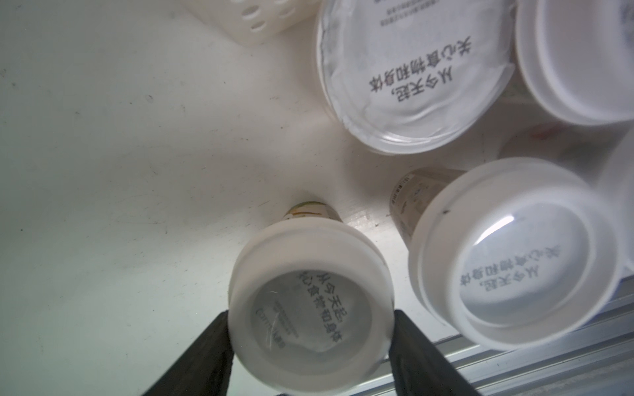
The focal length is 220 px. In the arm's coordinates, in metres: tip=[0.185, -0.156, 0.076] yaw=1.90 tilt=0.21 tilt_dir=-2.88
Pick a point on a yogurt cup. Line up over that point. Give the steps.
Yogurt cup: at (516, 245)
Spot straight below the gripper: (313, 320)
Gap right in the picture ≈ 0.081 m
Gap up in the picture ≈ 0.032 m
Picture right, in the arm's axes = (cos(yaw), sin(yaw)) = (cos(1.90), sin(1.90)) = (-0.323, 0.946)
Picture up, in the arm's axes = (-sin(yaw), cos(yaw)) = (-0.946, -0.323)
Move = gap right × picture right + gap up × picture up = 0.081 × (-0.323, 0.946) + 0.032 × (-0.946, -0.323) = (-0.056, 0.066) m
Goal = tip + move = (0.185, -0.156) + (-0.056, 0.066) = (0.129, -0.090) m
Distance to move = √((-0.056)² + 0.066²) = 0.087 m
Already lined up (within 0.02 m)? 0.087 ≥ 0.02, so no
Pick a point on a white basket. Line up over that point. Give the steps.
White basket: at (252, 19)
Spot straight below the gripper: (313, 320)
Gap right in the picture ≈ -0.025 m
Gap up in the picture ≈ 0.118 m
Picture right, in the arm's axes = (cos(yaw), sin(yaw)) = (cos(1.90), sin(1.90)) = (-0.323, 0.946)
Picture up, in the arm's axes = (-sin(yaw), cos(yaw)) = (-0.946, -0.323)
Move = gap right × picture right + gap up × picture up = -0.025 × (-0.323, 0.946) + 0.118 × (-0.946, -0.323) = (-0.104, -0.062) m
Goal = tip + move = (0.185, -0.156) + (-0.104, -0.062) = (0.081, -0.218) m
Distance to move = √((-0.104)² + (-0.062)²) = 0.121 m
Already lined up (within 0.02 m)? 0.121 ≥ 0.02, so no
